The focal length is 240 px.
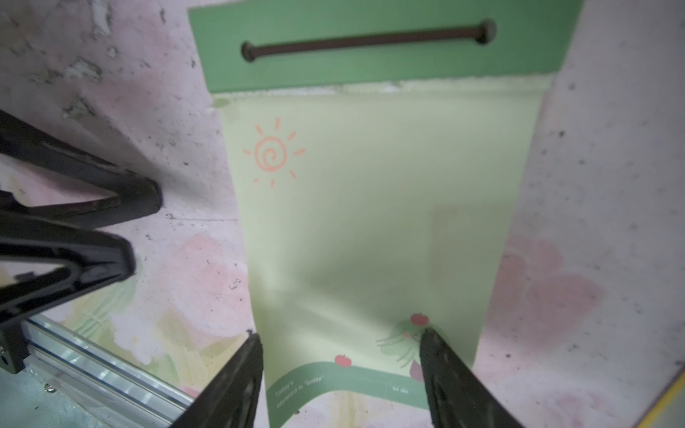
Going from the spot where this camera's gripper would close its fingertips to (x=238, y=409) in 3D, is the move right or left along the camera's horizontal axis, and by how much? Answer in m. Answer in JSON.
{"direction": "left", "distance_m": 0.033}

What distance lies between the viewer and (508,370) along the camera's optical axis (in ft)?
0.343

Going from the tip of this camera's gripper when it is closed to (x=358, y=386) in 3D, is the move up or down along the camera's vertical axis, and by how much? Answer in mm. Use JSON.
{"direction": "down", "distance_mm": 26}

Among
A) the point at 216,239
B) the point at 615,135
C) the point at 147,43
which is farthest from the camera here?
the point at 216,239

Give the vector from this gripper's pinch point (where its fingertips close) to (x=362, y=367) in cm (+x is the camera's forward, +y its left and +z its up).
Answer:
(1.2, -1.0, -1.5)

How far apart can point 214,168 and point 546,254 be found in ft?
0.422

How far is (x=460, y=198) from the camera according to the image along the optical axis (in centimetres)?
7.2

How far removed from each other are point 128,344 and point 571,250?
255 mm

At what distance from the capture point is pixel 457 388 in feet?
0.225

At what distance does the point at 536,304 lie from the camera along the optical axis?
0.297 ft

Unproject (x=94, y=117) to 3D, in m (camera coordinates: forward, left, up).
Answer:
(0.105, 0.107, 0.038)

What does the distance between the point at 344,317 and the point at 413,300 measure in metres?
0.029

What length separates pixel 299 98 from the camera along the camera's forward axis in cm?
6.9

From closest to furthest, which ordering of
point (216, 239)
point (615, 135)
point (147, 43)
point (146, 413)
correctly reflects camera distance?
1. point (615, 135)
2. point (147, 43)
3. point (216, 239)
4. point (146, 413)

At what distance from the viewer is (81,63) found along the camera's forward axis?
9.7 centimetres

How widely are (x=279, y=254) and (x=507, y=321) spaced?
0.309 ft

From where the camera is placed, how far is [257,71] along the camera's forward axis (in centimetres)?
6.6

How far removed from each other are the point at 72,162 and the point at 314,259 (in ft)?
0.336

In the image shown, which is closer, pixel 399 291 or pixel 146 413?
pixel 399 291

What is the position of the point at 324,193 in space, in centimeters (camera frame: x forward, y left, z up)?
(8.0, 0.5, 0.5)

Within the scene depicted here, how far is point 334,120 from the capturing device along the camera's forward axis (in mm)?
70

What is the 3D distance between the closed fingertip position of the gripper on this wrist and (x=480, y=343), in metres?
0.060

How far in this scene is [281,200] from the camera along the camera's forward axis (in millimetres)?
85

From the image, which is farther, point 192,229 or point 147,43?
point 192,229

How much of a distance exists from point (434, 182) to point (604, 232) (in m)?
0.058

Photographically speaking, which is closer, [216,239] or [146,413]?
[216,239]

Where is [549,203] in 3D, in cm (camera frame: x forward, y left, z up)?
(7.7, -6.7, 0.2)
